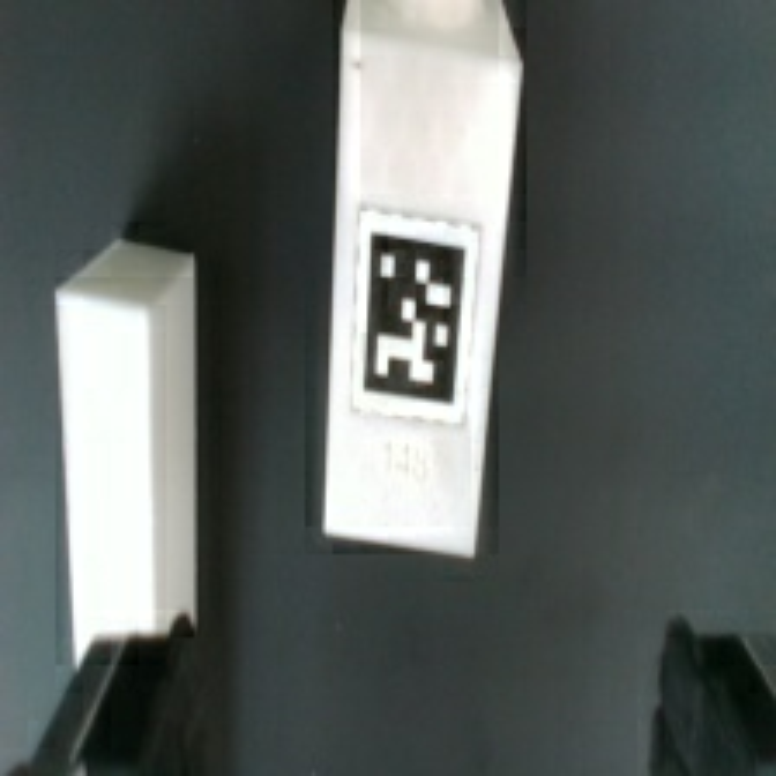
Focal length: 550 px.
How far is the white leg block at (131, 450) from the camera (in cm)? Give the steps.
Physical span ≈ 3.0 cm
Edge pixels: (62, 452), (190, 450)
Span in the image = sqrt((190 - 62)^2 + (452 - 450)^2) = 128 px
Depth = focal length * physical span / span in the image = 550 * 3.0 / 128 = 12.9 cm
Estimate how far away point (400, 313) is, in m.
0.115
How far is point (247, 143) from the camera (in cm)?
14.3
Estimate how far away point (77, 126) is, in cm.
14.1
